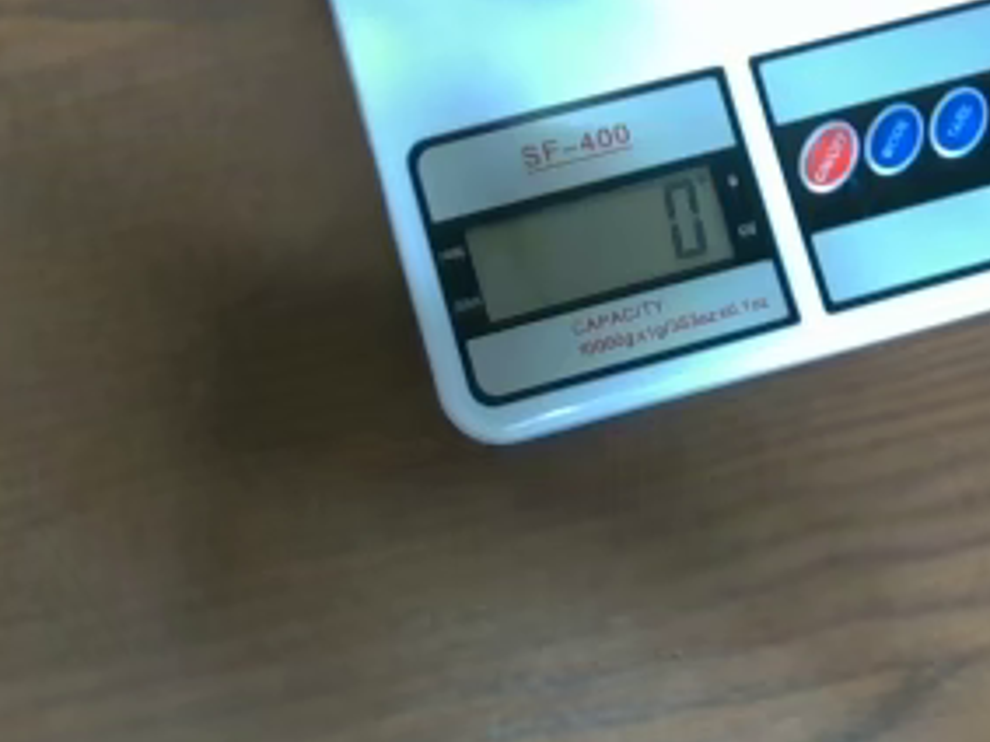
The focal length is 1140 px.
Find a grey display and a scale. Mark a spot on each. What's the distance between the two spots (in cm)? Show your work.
Grey display: at (638, 236), depth ≈ 22.7 cm
Scale: at (746, 134), depth ≈ 23.1 cm
Gap across the image ≈ 3.1 cm
Depth gap = 23.1 - 22.7 = 0.4 cm
Straight-line distance = √(gap across the image² + depth gap²) = √(3.1² + 0.4²) = 3.1 cm
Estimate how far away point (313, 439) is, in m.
0.234
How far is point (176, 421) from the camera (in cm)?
23.5
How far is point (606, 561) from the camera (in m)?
0.230
